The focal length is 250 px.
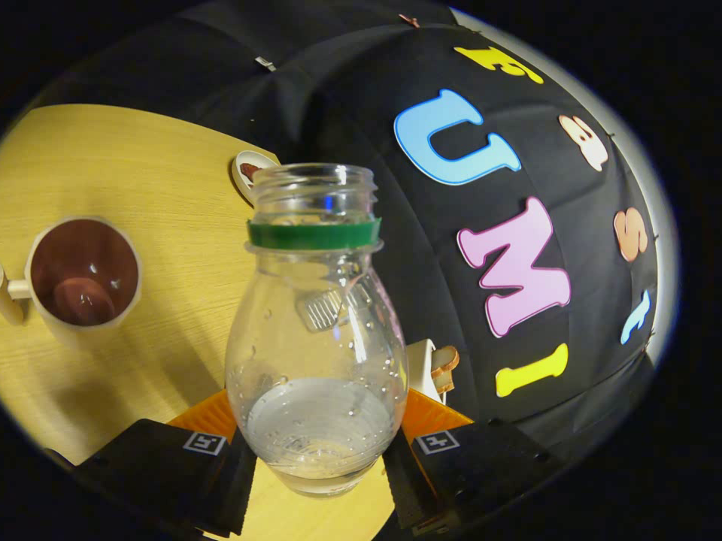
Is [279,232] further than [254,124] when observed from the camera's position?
No

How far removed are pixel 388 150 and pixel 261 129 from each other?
483mm

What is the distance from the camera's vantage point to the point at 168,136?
1.049ft

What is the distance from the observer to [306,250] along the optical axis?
0.070 metres

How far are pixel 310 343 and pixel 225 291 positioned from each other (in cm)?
32.1

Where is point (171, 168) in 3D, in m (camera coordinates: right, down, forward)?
(-0.345, -0.231, 0.324)

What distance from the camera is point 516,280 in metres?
0.571

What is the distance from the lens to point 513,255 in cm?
56.4

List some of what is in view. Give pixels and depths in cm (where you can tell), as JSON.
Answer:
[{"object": "coaster", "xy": [249, 171]}, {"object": "brown-lined cup", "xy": [83, 273]}, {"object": "wooden table", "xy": [135, 166], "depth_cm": 24.0}]

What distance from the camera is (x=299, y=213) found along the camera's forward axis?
0.229ft

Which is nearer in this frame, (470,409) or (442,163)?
(442,163)

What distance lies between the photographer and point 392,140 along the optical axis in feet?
1.976

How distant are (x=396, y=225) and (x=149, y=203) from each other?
0.563 metres

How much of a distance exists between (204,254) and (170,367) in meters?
0.209

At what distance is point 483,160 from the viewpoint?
542 millimetres

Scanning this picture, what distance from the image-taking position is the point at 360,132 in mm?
622

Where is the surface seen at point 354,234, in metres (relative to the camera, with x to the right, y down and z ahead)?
(-0.002, -0.012, 0.074)
